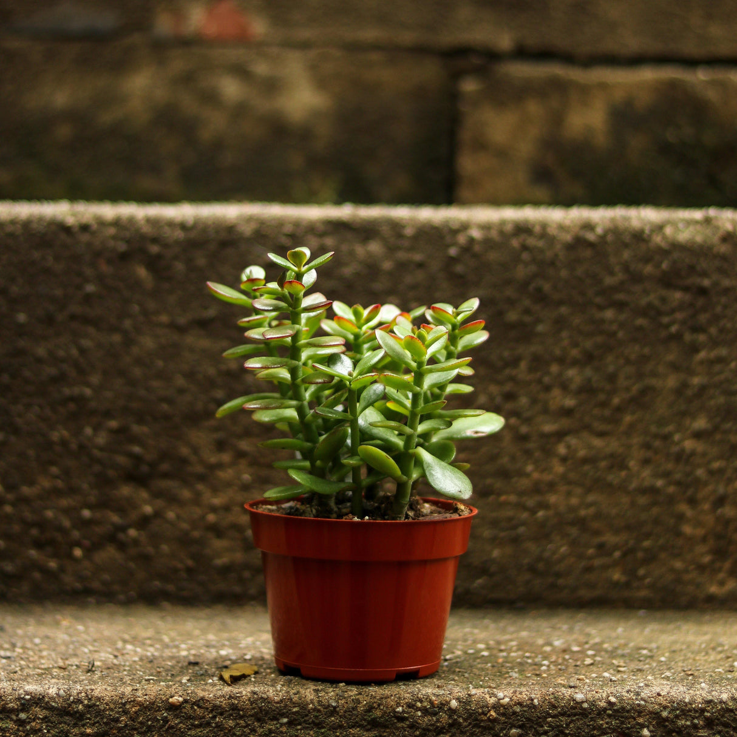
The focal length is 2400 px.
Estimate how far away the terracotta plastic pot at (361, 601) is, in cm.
108.4
